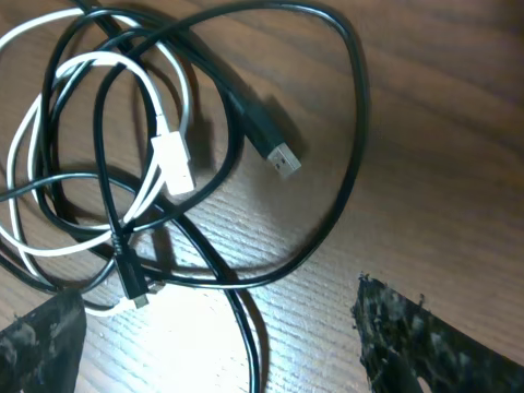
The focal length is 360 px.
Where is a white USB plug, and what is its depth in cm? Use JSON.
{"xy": [171, 154], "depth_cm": 15.7}
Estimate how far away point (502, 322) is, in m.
0.14
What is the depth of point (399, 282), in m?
0.14
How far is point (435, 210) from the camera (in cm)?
14.0
